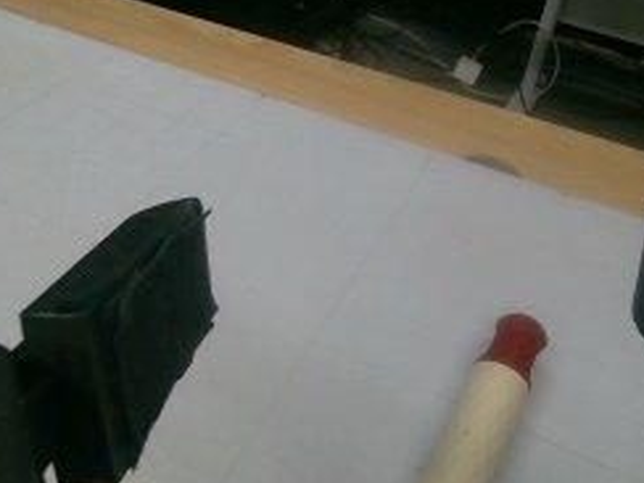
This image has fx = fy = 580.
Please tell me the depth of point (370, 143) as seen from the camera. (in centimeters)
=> about 34.4 cm
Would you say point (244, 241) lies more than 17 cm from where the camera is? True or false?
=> true
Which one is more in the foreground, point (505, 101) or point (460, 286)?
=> point (460, 286)
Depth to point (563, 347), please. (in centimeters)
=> about 24.5 cm
